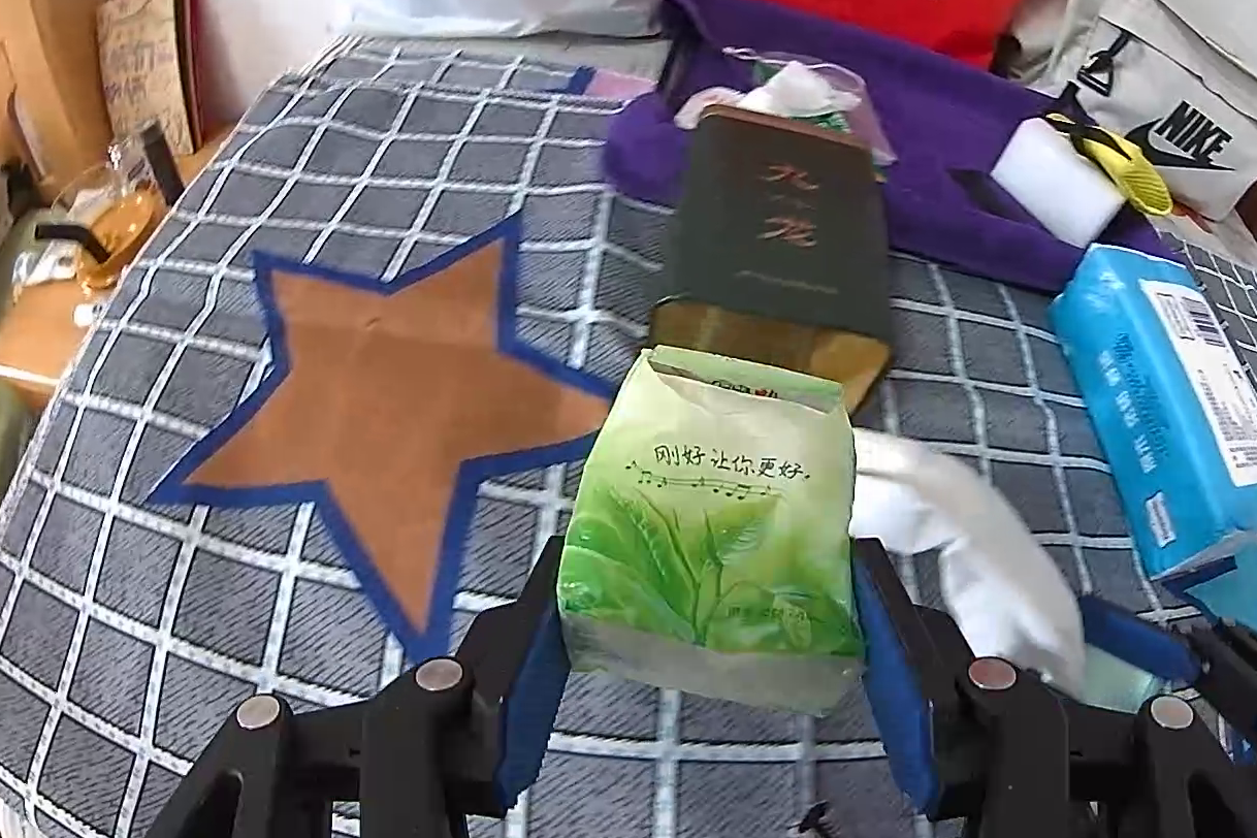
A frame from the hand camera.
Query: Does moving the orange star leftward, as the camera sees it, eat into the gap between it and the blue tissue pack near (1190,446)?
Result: no
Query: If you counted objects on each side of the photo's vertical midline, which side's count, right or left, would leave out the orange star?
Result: right
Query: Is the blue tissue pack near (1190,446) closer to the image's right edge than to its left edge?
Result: yes
